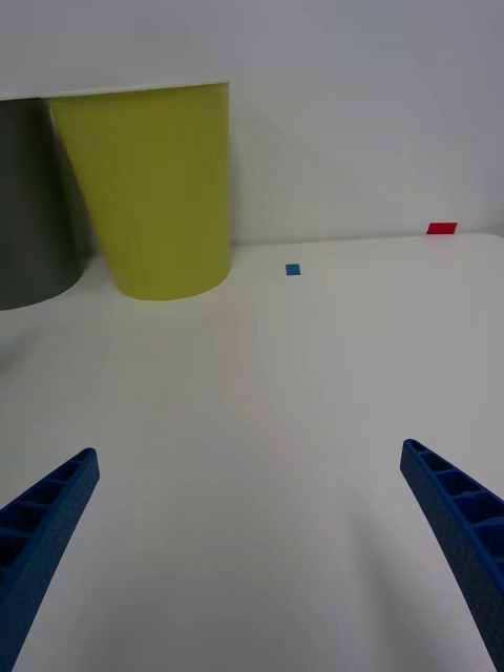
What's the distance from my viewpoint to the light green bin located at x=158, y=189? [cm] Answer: 43.7 cm
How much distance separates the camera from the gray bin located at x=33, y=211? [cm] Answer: 50.9 cm
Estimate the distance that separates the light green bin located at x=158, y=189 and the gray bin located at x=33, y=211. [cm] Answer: 18.7 cm
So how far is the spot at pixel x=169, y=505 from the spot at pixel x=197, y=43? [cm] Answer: 54.8 cm
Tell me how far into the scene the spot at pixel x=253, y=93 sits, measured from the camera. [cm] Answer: 54.4 cm
